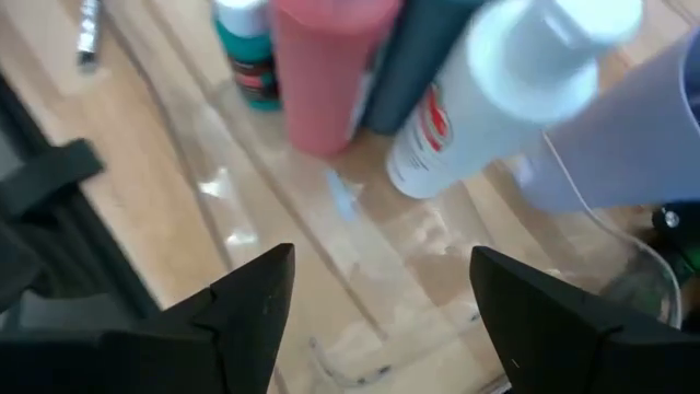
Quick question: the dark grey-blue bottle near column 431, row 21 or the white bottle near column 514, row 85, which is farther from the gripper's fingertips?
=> the dark grey-blue bottle
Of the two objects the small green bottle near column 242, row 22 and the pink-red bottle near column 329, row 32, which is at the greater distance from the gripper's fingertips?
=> the small green bottle
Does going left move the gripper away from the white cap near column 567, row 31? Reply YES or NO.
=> YES
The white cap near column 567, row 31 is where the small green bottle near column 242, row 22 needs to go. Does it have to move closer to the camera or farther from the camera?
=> closer
